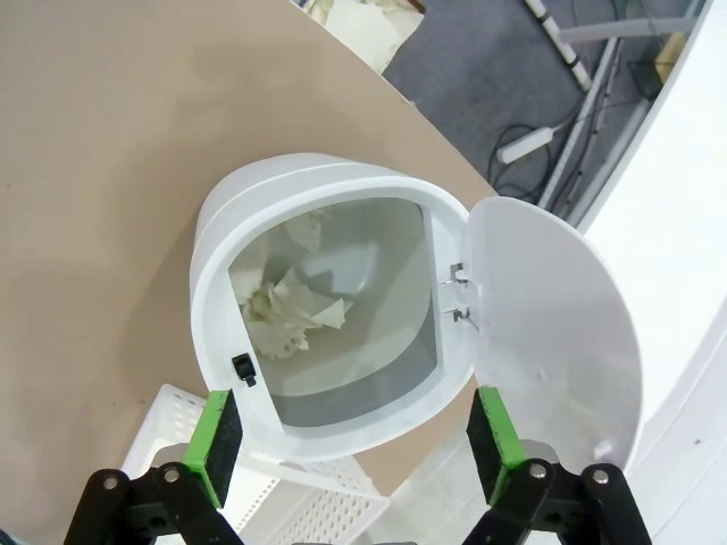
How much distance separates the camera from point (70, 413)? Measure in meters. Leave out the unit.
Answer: 0.266
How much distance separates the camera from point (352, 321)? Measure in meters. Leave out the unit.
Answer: 0.296
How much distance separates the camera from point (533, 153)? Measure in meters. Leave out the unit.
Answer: 1.444
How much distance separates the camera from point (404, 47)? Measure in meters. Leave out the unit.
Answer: 1.132
